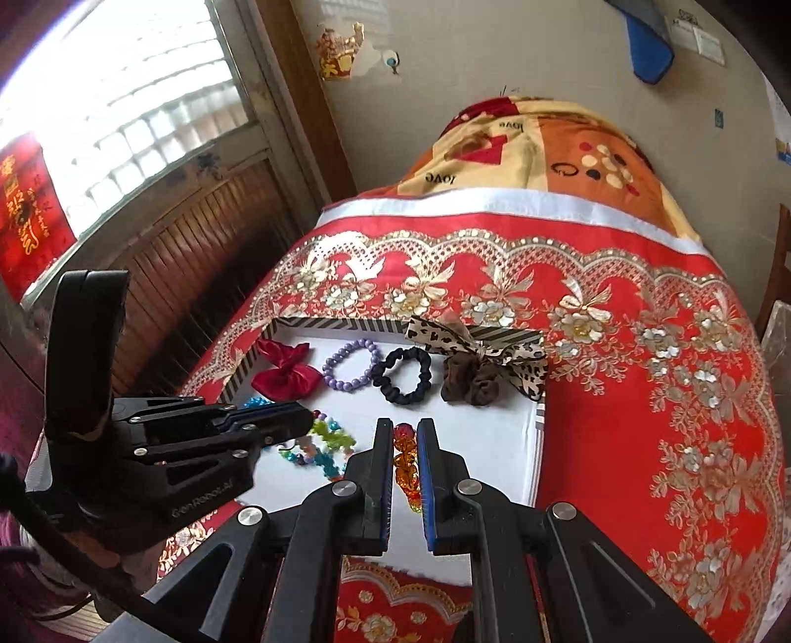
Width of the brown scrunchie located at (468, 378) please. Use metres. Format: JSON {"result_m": 0.05}
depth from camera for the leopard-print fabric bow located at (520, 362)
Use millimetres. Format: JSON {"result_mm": 240}
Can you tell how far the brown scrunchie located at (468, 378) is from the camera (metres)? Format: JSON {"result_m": 0.27}
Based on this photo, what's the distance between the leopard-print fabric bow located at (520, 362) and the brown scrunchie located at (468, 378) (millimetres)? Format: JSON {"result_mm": 50}
